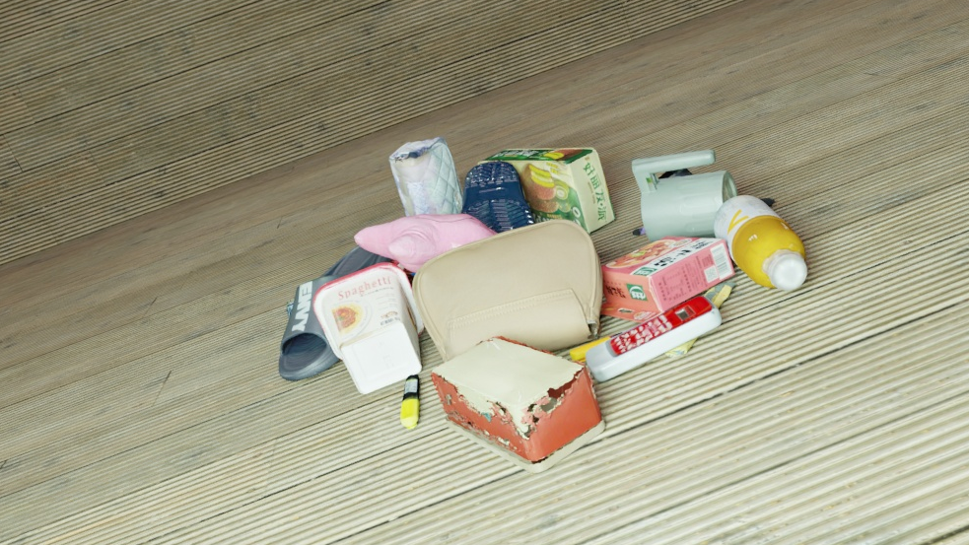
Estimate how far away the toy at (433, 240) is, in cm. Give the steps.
Edges: (354, 239), (495, 231)
Real size ≈ 17.3 cm
Apparent size = √((495 − 354)² + (239 − 231)²) = 141 px
Focal length ≈ 900 px
Depth = focal length × real size ÷ apparent size = 900 × 17.3 ÷ 141 = 110.4 cm
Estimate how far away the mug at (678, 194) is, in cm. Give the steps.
Edges: (640, 191), (737, 191)
Real size ≈ 12.0 cm
Apparent size = 737 − 640 = 97 px
Depth = focal length × real size ÷ apparent size = 900 × 12.0 ÷ 97 = 111.3 cm
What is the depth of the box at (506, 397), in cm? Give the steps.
Edges: (462, 432), (586, 366)
Real size ≈ 12.7 cm
Apparent size = √((586 − 462)² + (432 − 366)²) = 140 px
Depth = focal length × real size ÷ apparent size = 900 × 12.7 ÷ 140 = 81.6 cm
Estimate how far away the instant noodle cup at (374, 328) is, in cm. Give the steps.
Edges: (353, 272), (396, 383)
Real size ≈ 13.8 cm
Apparent size = √((396 − 353)² + (383 − 272)²) = 119 px
Depth = focal length × real size ÷ apparent size = 900 × 13.8 ÷ 119 = 104.4 cm
